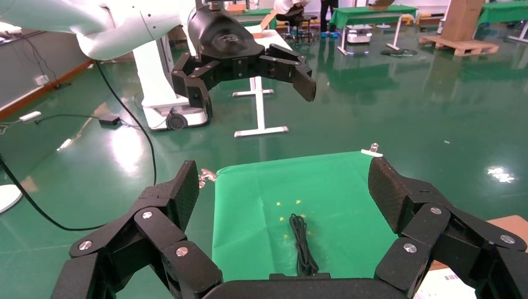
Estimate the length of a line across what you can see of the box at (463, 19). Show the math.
Physical size ≈ 27.7 cm
Endpoints: (447, 14), (476, 23)
Size in pixels = sqrt((476 - 447)^2 + (23 - 14)^2) = 30 px
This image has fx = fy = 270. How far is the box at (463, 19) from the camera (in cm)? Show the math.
Depth = focal length * physical size / size in pixels = 270 * 27.7 / 30 = 249.3 cm
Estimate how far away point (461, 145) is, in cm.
109.3
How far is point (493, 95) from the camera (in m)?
1.543
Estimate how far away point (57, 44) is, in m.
2.642
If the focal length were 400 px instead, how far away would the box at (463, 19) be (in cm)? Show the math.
Depth = focal length * physical size / size in pixels = 400 * 27.7 / 30 = 369.3 cm
